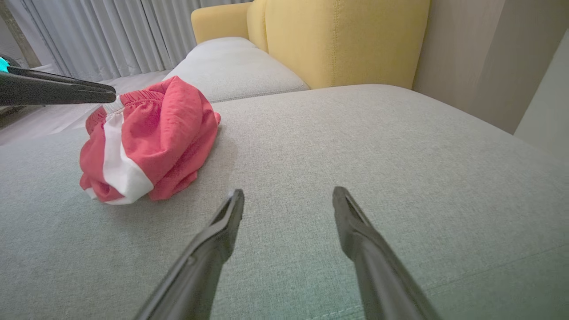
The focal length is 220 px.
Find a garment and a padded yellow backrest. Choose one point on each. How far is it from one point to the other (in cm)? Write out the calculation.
Garment: pixel (153, 130), depth ≈ 21.0 cm
Padded yellow backrest: pixel (346, 42), depth ≈ 59.6 cm
Difference across the image ≈ 44.1 cm
Depth difference = 59.6 - 21.0 = 38.6 cm
Straight-line distance = √(difference across the image² + depth difference²) = √(44.1² + 38.6²) = 58.6 cm
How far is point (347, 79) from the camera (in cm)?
65.0
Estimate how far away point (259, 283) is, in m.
0.168
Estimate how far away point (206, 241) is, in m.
0.078
